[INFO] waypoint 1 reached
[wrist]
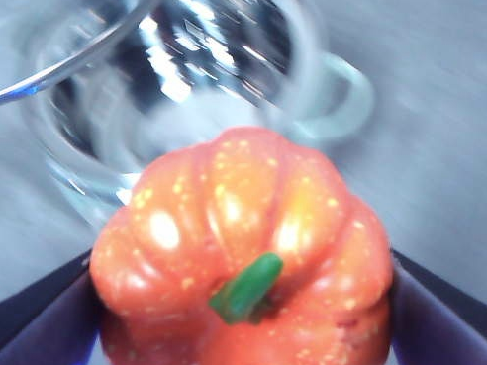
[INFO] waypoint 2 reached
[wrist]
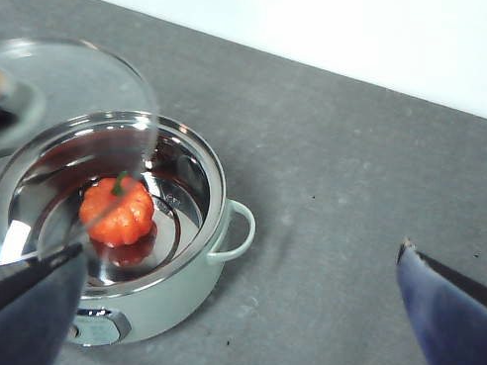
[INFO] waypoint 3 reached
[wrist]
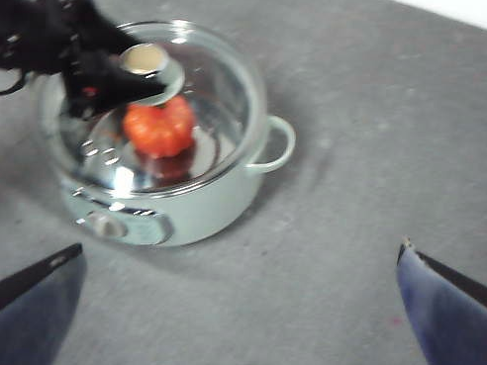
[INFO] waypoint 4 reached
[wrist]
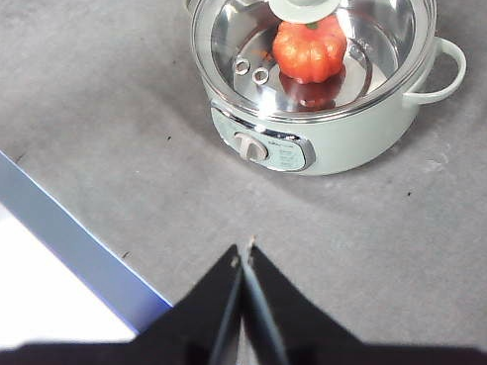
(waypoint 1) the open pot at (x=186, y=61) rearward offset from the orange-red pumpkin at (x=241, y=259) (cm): 35.6
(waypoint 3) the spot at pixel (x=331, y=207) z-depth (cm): 56.6
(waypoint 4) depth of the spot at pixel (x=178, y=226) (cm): 52.7
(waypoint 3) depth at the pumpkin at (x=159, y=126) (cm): 49.2
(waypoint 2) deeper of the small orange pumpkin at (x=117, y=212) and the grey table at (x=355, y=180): grey table
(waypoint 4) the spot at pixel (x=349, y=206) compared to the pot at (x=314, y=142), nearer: pot at (x=314, y=142)
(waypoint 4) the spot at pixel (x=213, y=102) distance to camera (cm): 44.8
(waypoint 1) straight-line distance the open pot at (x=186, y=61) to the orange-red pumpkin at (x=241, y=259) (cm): 38.7
